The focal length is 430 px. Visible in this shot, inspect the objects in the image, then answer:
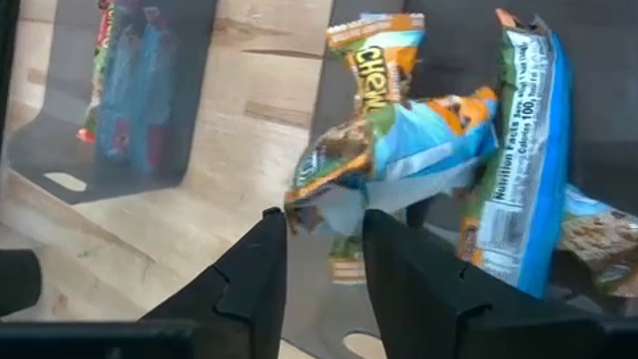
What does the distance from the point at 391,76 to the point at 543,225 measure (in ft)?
0.27

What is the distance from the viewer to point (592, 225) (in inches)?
6.43

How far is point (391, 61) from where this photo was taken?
184 mm

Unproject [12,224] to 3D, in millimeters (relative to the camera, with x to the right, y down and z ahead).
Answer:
(-375, 56, 508)

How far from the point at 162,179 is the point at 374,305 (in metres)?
0.26

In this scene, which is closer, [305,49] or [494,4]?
[494,4]

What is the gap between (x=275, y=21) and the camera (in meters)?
0.28

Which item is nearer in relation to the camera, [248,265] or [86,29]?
[248,265]

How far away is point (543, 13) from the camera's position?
19.5 centimetres

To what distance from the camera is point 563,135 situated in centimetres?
16.0

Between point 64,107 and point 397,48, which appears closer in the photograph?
point 397,48

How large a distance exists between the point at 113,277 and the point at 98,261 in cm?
2.8

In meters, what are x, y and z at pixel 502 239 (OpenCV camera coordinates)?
(0.067, 0.022, 0.165)

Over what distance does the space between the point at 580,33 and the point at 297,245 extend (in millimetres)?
181

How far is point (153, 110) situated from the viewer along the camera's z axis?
296 mm

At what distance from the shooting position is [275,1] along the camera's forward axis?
280 millimetres

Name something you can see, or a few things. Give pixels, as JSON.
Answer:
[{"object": "granola bar", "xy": [381, 150]}]

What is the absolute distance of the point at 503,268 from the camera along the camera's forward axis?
16.5cm
